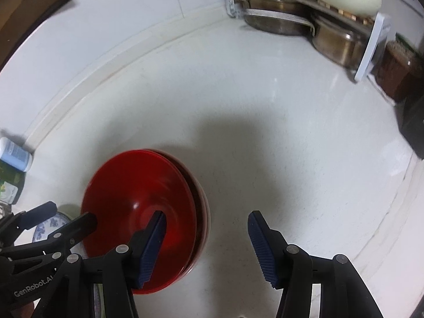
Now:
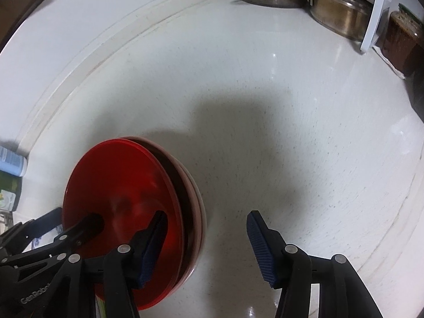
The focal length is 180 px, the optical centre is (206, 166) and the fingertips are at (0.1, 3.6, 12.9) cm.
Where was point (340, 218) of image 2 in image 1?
[323, 228]
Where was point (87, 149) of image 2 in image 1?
[104, 155]
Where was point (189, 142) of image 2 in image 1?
[196, 157]
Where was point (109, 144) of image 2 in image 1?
[132, 153]
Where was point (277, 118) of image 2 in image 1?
[273, 140]
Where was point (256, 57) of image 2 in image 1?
[260, 82]
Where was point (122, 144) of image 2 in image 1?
[145, 154]
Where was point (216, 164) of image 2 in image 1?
[218, 177]
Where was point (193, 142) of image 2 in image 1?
[199, 157]
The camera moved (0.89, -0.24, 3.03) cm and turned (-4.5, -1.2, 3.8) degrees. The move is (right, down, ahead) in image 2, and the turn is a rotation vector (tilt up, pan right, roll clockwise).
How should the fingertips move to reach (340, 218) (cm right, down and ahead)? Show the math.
Match in image 1: (323, 228)
Lens distortion: large, but it mostly cancels out here
Corrected for the turn = (323, 228) rotated by (4.5, 1.2, -3.8) degrees = (329, 205)
Disparity in y = 205 - 218 = -13 px
Pixels from centre = 205 - 166 = 39 px
Depth = (focal length * move down - pixels from centre * move ahead) / disparity = (180 * (-0.24) - 39 * 3.03) / (-13) = (-43.2 - 118.17) / (-13) = -161.37 / (-13) = 12.4 cm
Right of the camera: about 12.1 cm
Down from the camera: about 4.8 cm
Offset = (right, down, depth) - fingertips = (12.1, 4.8, 12.4) - (0.1, 3.6, 12.9) = (12.0, 1.2, -0.5) cm
Would closing now pinch that exact spot? no
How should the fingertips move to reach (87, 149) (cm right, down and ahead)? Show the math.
Match in image 1: (104, 155)
Lens distortion: too large to triangulate
Depth: about 23.2 cm
Right of the camera: about -18.5 cm
Down from the camera: about -2.6 cm
Offset = (right, down, depth) - fingertips = (-18.5, -2.6, 23.2) - (0.1, 3.6, 12.9) = (-18.6, -6.2, 10.3) cm
Would closing now pinch that exact spot? no
